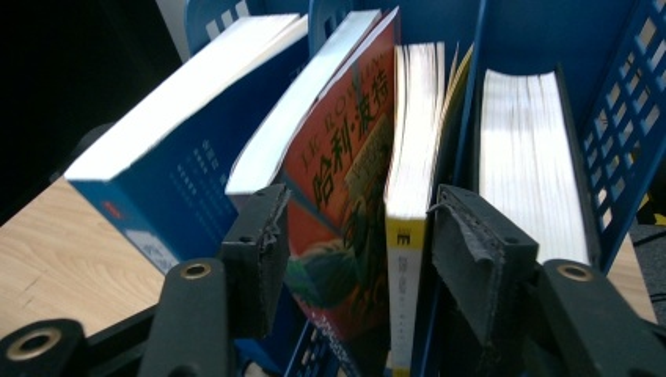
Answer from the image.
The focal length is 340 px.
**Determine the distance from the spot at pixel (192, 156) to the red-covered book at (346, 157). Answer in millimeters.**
78

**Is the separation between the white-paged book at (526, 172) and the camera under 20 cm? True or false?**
True

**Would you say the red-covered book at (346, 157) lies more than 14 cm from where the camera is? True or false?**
True

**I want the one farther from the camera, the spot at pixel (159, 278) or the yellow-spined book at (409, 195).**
spot at pixel (159, 278)

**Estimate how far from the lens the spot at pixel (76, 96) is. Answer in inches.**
56.9

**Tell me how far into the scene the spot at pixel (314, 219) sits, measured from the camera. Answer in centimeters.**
15.6

